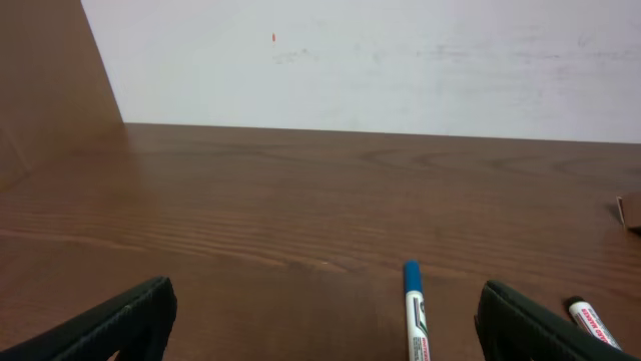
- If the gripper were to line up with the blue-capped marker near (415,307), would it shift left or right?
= right
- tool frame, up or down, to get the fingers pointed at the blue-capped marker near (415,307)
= down
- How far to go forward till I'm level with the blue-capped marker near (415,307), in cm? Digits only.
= 12.2
